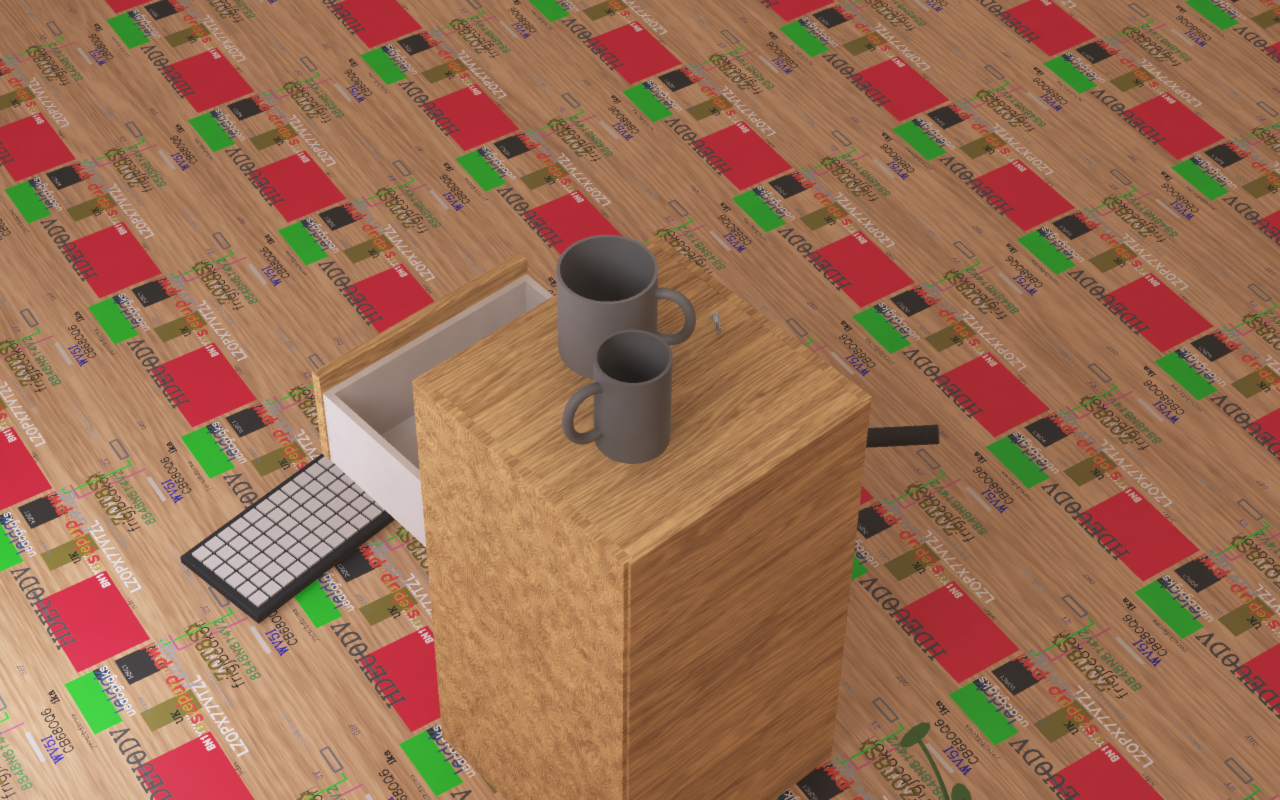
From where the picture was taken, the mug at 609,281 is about 219 cm away.
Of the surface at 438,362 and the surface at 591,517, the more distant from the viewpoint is the surface at 438,362.
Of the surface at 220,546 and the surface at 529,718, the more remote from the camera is the surface at 220,546.
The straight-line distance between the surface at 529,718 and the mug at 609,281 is 45 cm.
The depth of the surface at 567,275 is 215 cm.
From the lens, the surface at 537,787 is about 240 cm away.
